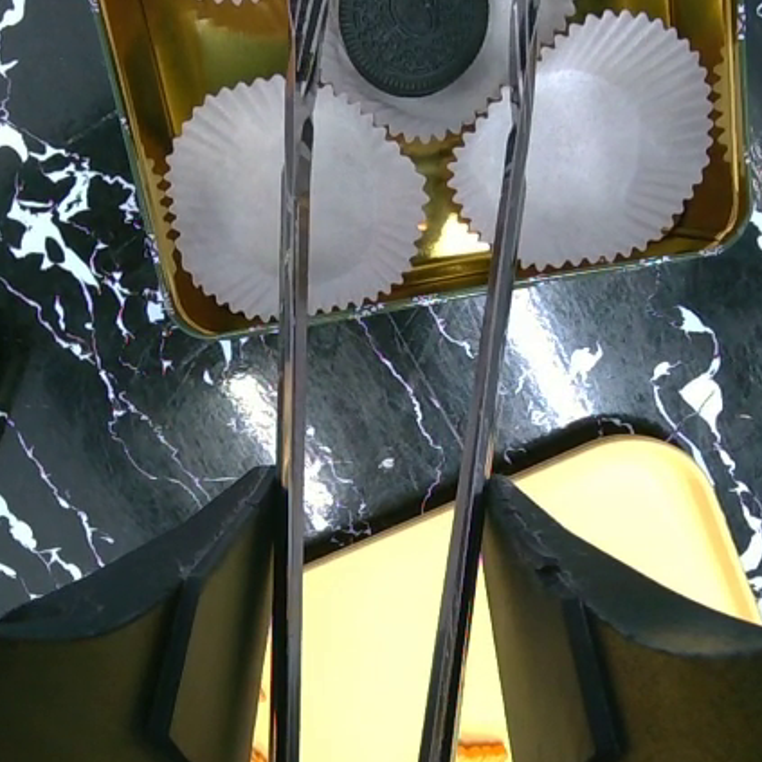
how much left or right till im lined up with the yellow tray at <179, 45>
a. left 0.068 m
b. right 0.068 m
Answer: a. left 0.068 m
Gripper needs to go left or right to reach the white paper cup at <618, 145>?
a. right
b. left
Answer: a. right
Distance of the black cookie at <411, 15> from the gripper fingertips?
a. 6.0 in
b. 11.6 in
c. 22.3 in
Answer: a. 6.0 in
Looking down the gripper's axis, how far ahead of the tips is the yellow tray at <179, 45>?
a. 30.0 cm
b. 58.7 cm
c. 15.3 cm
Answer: c. 15.3 cm
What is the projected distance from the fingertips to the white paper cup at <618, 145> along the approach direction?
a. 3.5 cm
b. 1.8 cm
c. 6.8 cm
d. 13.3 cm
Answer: d. 13.3 cm
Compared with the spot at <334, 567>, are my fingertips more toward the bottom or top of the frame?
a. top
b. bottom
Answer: a. top
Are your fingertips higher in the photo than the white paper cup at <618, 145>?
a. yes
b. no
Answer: b. no
